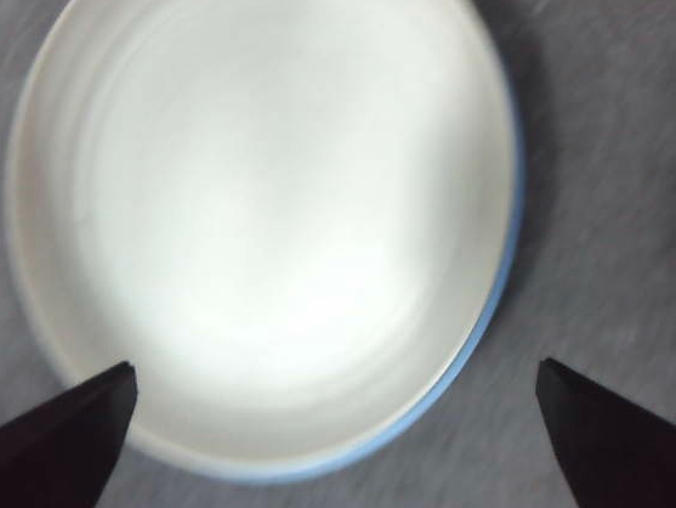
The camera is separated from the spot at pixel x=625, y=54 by 19 centimeters.
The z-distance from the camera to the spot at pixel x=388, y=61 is 21 centimeters.
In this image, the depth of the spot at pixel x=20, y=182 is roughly 25 centimeters.
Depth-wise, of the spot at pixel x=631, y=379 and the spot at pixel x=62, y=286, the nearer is the spot at pixel x=631, y=379.
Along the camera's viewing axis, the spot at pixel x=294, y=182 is 22 centimeters out.
